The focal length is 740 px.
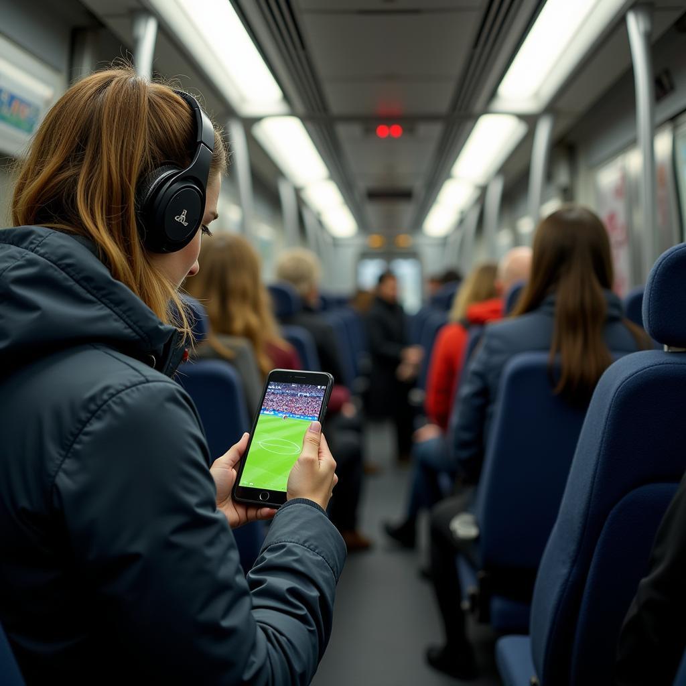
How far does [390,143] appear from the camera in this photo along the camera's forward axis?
7035 millimetres

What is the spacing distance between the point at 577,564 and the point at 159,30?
2998 millimetres

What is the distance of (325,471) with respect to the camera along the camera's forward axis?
1.12 meters

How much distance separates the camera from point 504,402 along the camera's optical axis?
2.04 m

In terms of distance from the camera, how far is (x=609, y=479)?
4.16 feet

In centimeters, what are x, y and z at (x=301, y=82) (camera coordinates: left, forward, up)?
(26, 454, 160)

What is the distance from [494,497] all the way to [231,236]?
55.6 inches

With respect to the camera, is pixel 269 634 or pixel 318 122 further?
pixel 318 122

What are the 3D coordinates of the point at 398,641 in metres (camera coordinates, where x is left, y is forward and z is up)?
(-0.23, 3.04, -1.23)

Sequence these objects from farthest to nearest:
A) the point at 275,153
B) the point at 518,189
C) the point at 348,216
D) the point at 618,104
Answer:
the point at 348,216 → the point at 518,189 → the point at 275,153 → the point at 618,104

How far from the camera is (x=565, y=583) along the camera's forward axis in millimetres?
1349

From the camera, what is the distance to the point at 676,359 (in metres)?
1.23

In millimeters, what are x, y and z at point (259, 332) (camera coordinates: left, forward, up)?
(322, 2857, 40)

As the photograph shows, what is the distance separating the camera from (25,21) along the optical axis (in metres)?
2.90

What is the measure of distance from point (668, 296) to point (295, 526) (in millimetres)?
672

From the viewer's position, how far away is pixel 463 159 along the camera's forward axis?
7391mm

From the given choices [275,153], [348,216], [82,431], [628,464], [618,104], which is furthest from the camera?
[348,216]

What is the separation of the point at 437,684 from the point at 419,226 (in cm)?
1226

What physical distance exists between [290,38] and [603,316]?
8.08 ft

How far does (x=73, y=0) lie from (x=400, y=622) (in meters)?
3.05

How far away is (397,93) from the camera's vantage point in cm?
513

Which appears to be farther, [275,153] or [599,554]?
[275,153]

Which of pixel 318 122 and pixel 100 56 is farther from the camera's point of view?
pixel 318 122
